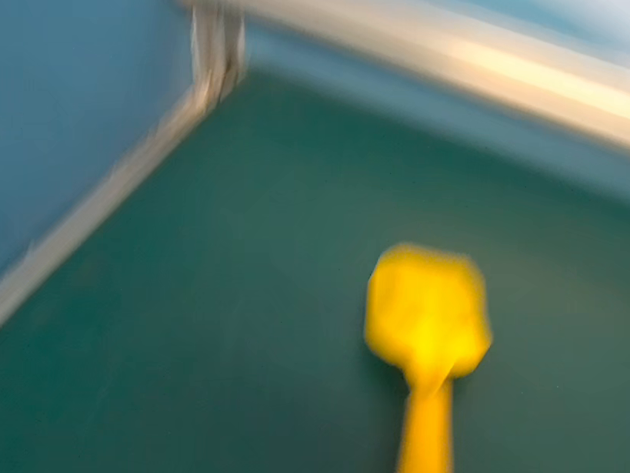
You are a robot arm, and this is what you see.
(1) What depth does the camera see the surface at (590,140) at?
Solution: 35.0 cm
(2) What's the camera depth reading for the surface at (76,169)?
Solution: 38.7 cm
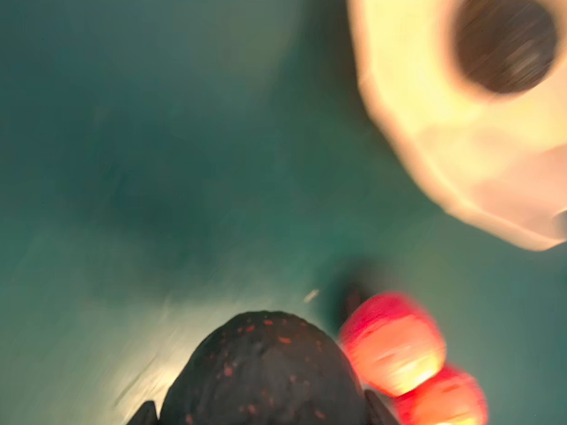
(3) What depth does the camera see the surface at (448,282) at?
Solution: 26.5 cm
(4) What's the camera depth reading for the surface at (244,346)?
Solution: 7.1 cm
